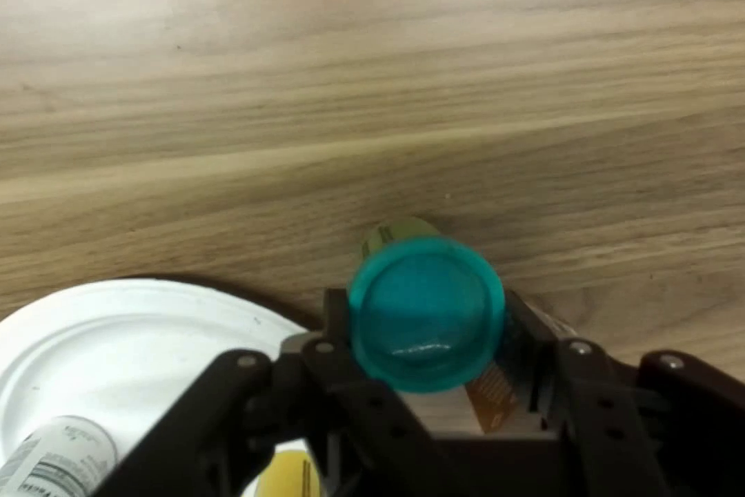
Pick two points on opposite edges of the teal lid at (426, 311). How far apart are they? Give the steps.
Actual size: about 5.1 cm
Edges: (424, 235), (429, 393)
Size in pixels = sqrt((429 - 424)^2 + (393 - 235)^2) = 158 px
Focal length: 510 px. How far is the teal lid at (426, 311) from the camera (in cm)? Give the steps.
Depth = focal length * actual size / size in pixels = 510 * 5.1 / 158 = 16.5 cm
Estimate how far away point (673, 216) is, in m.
0.222
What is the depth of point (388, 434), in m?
0.088
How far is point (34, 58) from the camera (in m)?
0.203
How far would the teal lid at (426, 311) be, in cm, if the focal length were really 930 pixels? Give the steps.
Depth = focal length * actual size / size in pixels = 930 * 5.1 / 158 = 30.0 cm
